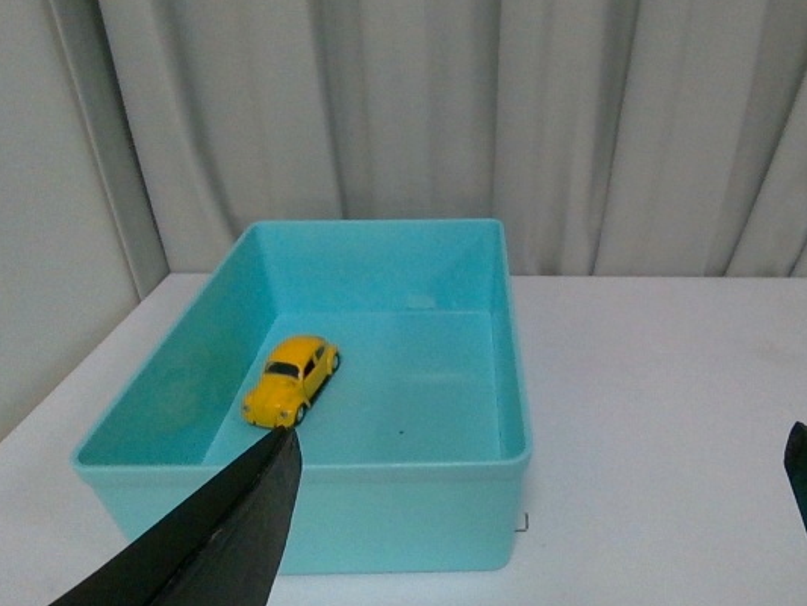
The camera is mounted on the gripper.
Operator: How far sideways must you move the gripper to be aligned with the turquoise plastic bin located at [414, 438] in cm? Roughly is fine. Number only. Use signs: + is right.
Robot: -6
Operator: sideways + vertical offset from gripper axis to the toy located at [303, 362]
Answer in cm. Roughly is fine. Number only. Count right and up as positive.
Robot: (-15, -21)
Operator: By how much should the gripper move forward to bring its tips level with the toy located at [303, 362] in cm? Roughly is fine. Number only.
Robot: 31
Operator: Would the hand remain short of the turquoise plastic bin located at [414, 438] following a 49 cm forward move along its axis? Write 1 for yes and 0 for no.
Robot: 0
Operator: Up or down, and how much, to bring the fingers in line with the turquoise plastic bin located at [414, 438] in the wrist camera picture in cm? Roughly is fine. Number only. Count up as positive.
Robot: -25
